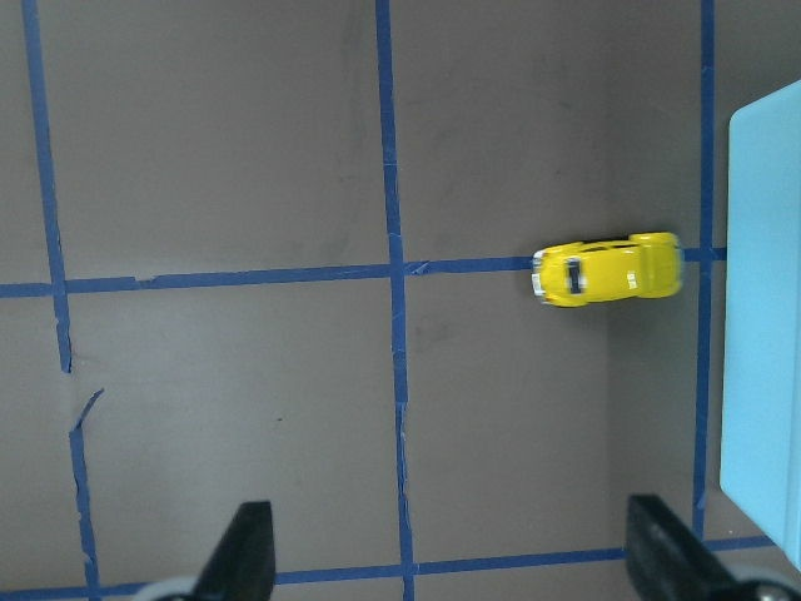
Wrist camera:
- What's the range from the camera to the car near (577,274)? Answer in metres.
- about 0.408 metres
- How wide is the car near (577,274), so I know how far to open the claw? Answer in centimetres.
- about 4.1 centimetres
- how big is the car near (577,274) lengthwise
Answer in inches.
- about 4.2 inches
